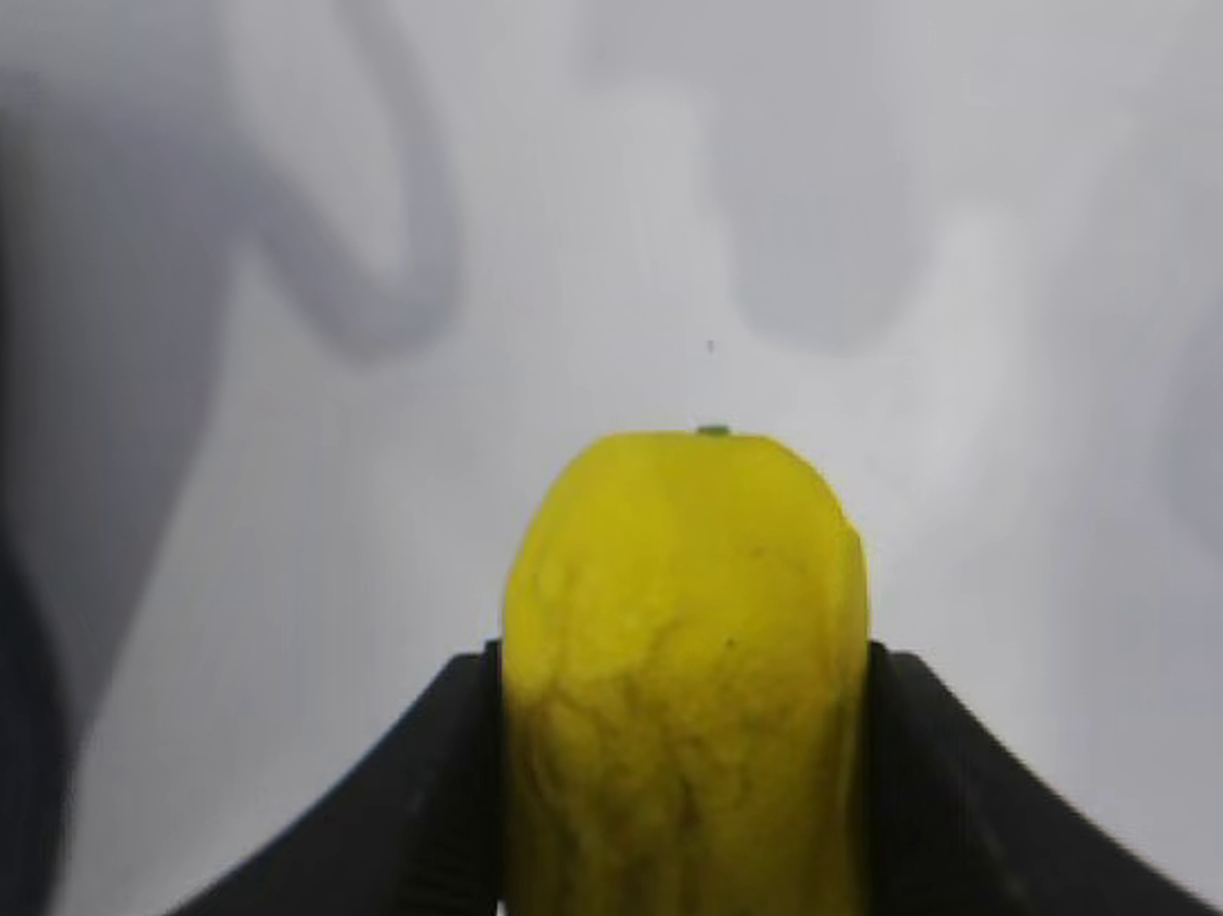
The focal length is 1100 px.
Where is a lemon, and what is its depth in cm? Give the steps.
Pixel: (688, 610)
Opposite edges: (505, 750), (861, 750)
Apparent size = 861 − 505 = 356 px
True size ≈ 3.4 cm
Depth = focal length × true size ÷ apparent size = 1100 × 3.4 ÷ 356 = 10.5 cm
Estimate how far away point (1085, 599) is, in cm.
25.0
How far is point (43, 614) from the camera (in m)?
0.266
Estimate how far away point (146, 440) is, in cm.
26.8
